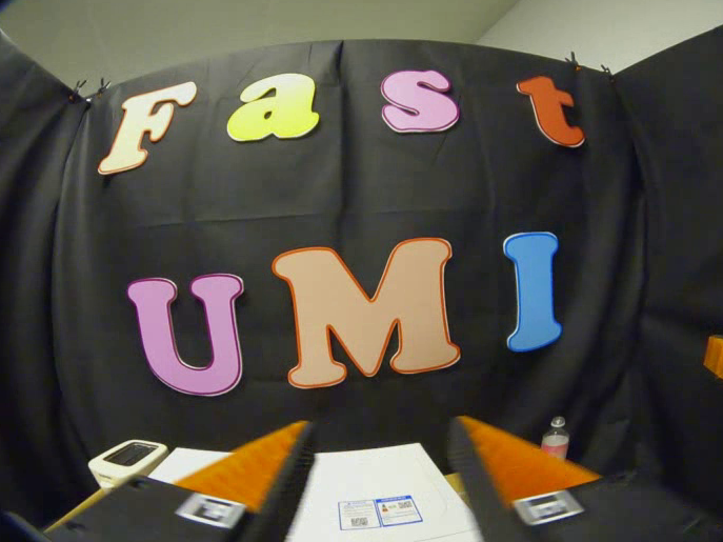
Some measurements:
Of the spot at pixel (639, 376) and the spot at pixel (614, 484), the one farther from the camera is the spot at pixel (639, 376).
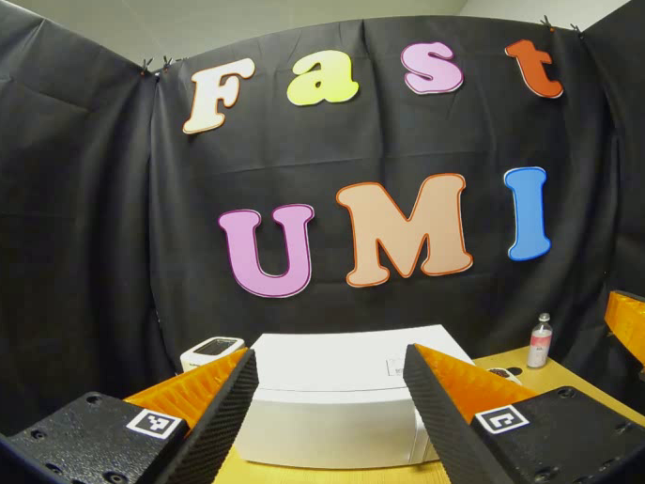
Of the spot at pixel (177, 138) and the spot at pixel (364, 54), the one farther from the camera is the spot at pixel (177, 138).
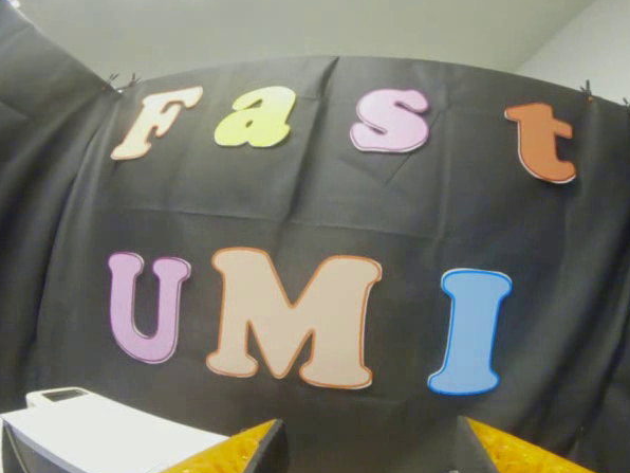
Of the spot at pixel (422, 160) and the spot at pixel (495, 310), the one farther from the camera is the spot at pixel (422, 160).
